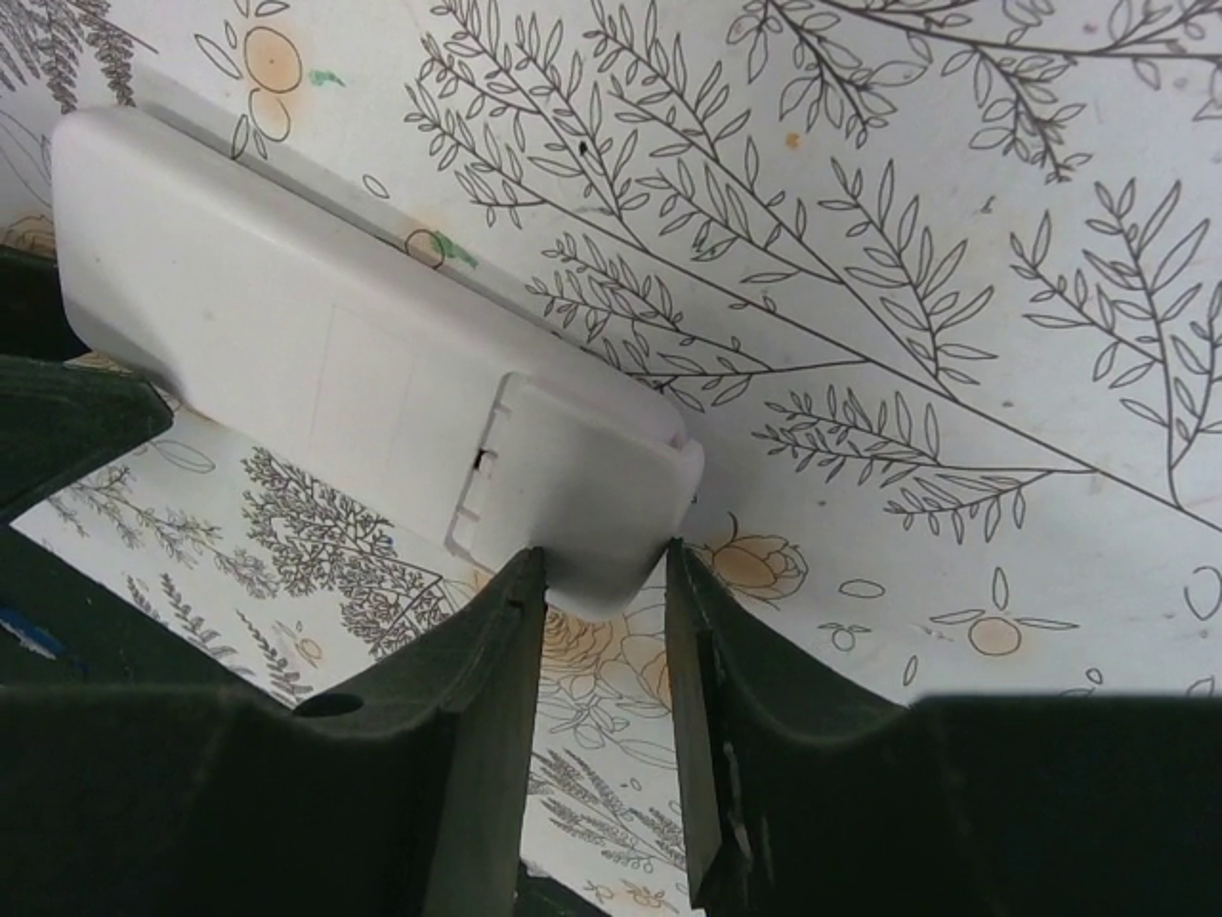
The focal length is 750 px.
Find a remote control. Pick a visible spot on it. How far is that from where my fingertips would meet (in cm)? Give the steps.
Where the fingertips would meet: pixel (604, 563), depth ≈ 14.9 cm
Remote control: pixel (361, 371), depth ≈ 14.1 cm
Ahead = object depth − fingertip depth = 14.1 − 14.9 = -0.8 cm
Right of the fingertips ≈ -4.6 cm
Down from the fingertips ≈ -3.7 cm
Straight-line distance = √(ahead² + right² + down²) = √((-0.8)² + (-4.6)² + (-3.7)²) = 6.0 cm
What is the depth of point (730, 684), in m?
0.081
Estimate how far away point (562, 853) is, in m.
0.234
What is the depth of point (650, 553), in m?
0.140
